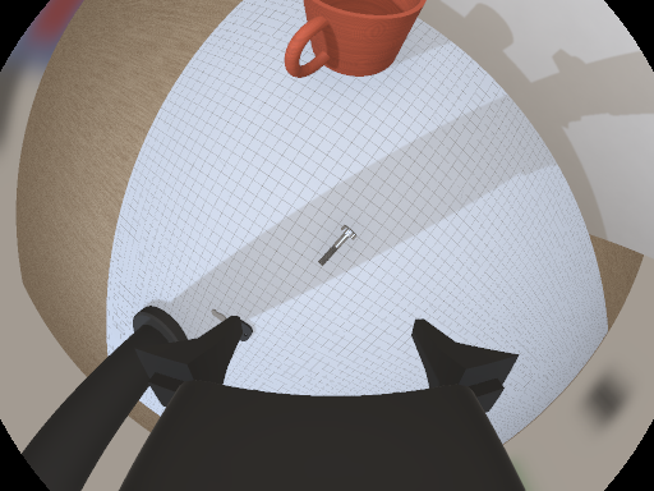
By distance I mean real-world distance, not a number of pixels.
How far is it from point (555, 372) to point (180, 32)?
7.320 feet

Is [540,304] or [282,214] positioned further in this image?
[540,304]

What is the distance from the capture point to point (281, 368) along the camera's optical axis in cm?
24.2

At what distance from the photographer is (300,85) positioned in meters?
0.164

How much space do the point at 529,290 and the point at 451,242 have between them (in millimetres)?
153

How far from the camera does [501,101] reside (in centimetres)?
15.5

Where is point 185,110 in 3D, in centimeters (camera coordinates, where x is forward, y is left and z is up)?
(16.9, 13.8, 13.2)

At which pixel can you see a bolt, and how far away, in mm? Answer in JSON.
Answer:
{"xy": [332, 248], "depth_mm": 192}

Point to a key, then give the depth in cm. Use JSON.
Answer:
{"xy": [245, 325], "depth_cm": 22.3}

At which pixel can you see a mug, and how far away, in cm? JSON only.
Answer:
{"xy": [351, 35], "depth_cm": 10.0}

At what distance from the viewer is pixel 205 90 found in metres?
0.164

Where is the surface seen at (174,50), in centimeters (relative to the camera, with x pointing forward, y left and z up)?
(83.7, 95.4, 121.7)

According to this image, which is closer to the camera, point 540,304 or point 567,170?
point 540,304

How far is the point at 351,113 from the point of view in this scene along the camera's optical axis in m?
0.170

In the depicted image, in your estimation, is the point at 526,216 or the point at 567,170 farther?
the point at 567,170

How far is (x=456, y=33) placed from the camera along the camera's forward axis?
29.8 cm

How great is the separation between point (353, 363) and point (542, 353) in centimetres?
34.6

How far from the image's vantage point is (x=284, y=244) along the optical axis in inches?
7.95

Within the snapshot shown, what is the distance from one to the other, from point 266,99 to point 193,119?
7.5cm

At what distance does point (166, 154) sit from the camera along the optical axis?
18.1 centimetres
